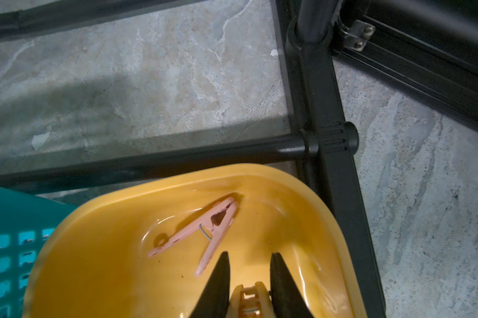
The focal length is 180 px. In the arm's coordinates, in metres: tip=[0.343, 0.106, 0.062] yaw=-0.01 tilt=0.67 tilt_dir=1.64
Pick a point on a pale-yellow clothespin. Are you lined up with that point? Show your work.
Pale-yellow clothespin: at (249, 303)
Where the gripper would land if lowered vertically: (253, 243)
Error right in the image ~ 0.001 m
Error up in the image ~ -0.009 m
Image right, in the arm's axes = (cos(yaw), sin(yaw)) = (cos(-0.01), sin(-0.01)) = (1.000, -0.010)
Image up, in the arm's axes = (-sin(yaw), cos(yaw)) = (0.010, 1.000)
Move = error right * image right + error up * image up = 0.001 * (1.000, -0.010) + (-0.009) * (0.010, 1.000) = (0.001, -0.009) m
New position = tip + move = (0.343, 0.106) + (0.001, -0.009) = (0.344, 0.097) m
Distance to move = sqrt(0.001**2 + (-0.009)**2) = 0.009 m
Lined up (within 0.02 m)? 0.009 < 0.02, so yes
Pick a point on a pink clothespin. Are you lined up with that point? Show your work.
Pink clothespin: at (180, 237)
Where the gripper would land if lowered vertically: (253, 243)
Error right in the image ~ -0.058 m
Error up in the image ~ 0.002 m
Image right, in the arm's axes = (cos(yaw), sin(yaw)) = (cos(-0.01), sin(-0.01)) = (1.000, -0.010)
Image up, in the arm's axes = (-sin(yaw), cos(yaw)) = (0.010, 1.000)
Move = error right * image right + error up * image up = -0.058 * (1.000, -0.010) + 0.002 * (0.010, 1.000) = (-0.058, 0.003) m
New position = tip + move = (0.343, 0.106) + (-0.058, 0.003) = (0.285, 0.109) m
Distance to move = sqrt((-0.058)**2 + 0.003**2) = 0.058 m
Lined up (within 0.02 m)? 0.058 >= 0.02, so no
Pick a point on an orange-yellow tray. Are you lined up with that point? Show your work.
Orange-yellow tray: at (96, 265)
Where the gripper would land if lowered vertically: (253, 243)
Error right in the image ~ -0.105 m
Error up in the image ~ -0.011 m
Image right, in the arm's axes = (cos(yaw), sin(yaw)) = (cos(-0.01), sin(-0.01)) = (1.000, -0.010)
Image up, in the arm's axes = (-sin(yaw), cos(yaw)) = (0.010, 1.000)
Move = error right * image right + error up * image up = -0.105 * (1.000, -0.010) + (-0.011) * (0.010, 1.000) = (-0.105, -0.010) m
New position = tip + move = (0.343, 0.106) + (-0.105, -0.010) = (0.238, 0.096) m
Distance to move = sqrt((-0.105)**2 + (-0.010)**2) = 0.105 m
Lined up (within 0.02 m)? 0.105 >= 0.02, so no
